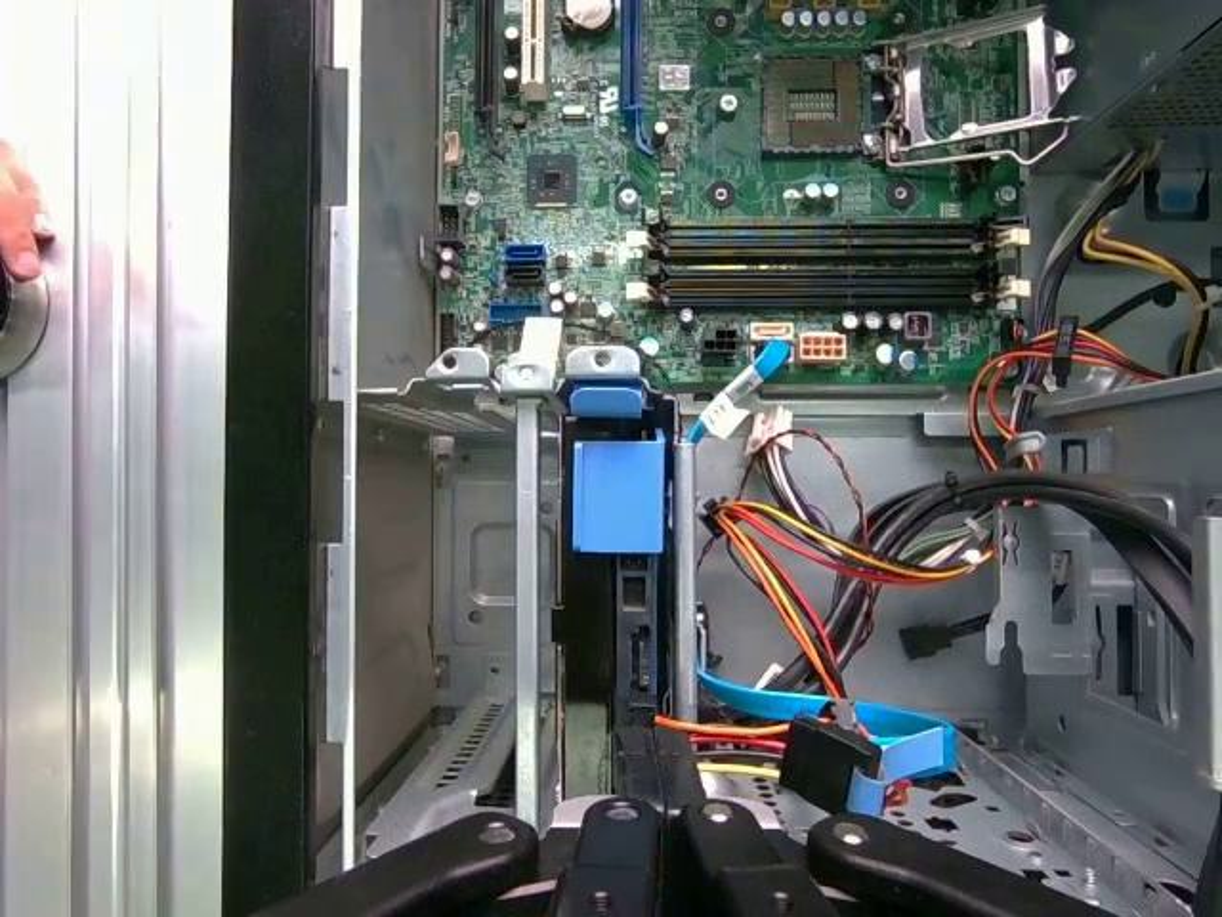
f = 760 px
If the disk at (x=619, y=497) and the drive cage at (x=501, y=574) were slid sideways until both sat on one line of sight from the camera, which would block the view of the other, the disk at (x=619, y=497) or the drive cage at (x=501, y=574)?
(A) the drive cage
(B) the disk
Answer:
(B) the disk
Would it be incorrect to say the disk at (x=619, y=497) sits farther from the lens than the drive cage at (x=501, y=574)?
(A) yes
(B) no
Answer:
(A) yes
